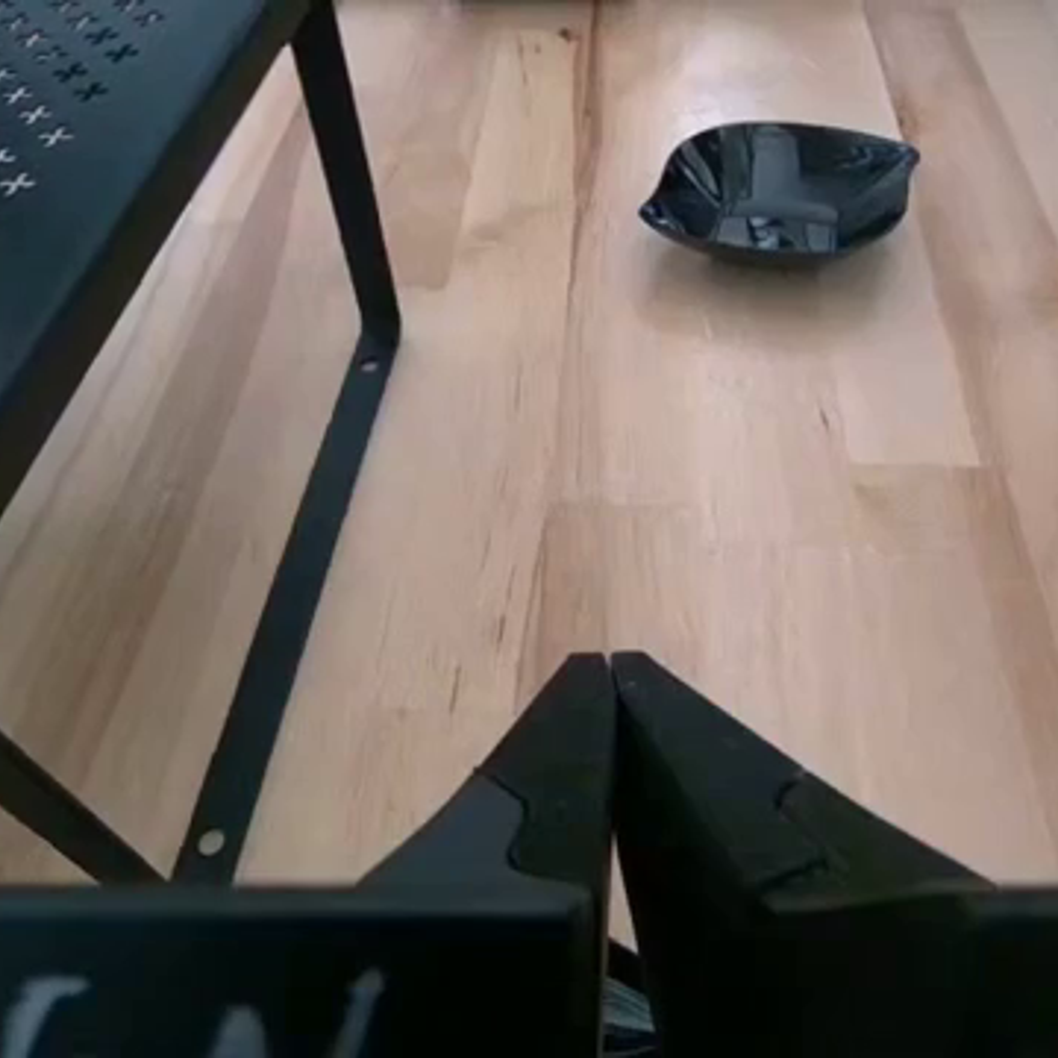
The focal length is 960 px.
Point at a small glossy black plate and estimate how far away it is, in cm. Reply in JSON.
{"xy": [777, 192], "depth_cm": 36.1}
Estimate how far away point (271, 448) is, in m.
0.319
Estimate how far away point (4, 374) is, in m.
0.139
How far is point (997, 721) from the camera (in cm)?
24.3
